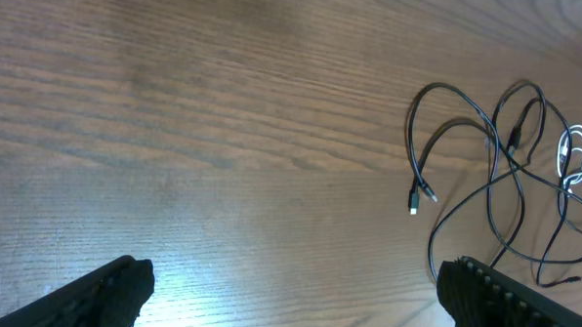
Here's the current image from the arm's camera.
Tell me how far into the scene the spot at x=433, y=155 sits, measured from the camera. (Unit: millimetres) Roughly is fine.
Approximately 412 mm

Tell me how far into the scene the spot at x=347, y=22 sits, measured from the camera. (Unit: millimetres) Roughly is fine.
Approximately 341 mm

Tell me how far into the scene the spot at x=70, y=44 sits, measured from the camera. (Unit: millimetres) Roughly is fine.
Approximately 241 mm

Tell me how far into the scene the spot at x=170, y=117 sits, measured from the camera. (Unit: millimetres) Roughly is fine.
Approximately 274 mm

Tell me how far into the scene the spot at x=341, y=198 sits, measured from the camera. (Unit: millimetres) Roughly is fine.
Approximately 357 mm

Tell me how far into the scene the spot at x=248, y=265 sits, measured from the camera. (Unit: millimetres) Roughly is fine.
Approximately 317 mm

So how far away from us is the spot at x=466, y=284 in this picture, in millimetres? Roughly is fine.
Approximately 84 mm

